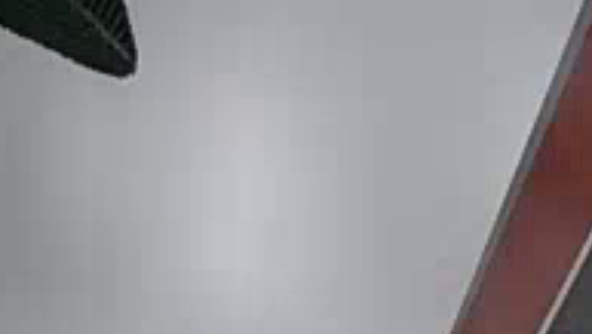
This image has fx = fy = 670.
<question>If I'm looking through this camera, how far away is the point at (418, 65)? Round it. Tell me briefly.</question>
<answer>14 inches, roughly.</answer>
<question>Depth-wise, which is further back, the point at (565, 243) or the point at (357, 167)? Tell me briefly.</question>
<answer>The point at (565, 243), I'd say.</answer>
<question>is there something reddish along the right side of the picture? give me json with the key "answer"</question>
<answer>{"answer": "yes"}</answer>
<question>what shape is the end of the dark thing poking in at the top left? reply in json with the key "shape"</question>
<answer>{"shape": "rounded"}</answer>
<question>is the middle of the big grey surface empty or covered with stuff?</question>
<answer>it's empty</answer>
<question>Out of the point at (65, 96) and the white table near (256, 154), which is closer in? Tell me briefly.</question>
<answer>The point at (65, 96) sits closer.</answer>
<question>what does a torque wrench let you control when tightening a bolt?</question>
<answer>how much torque is applied</answer>
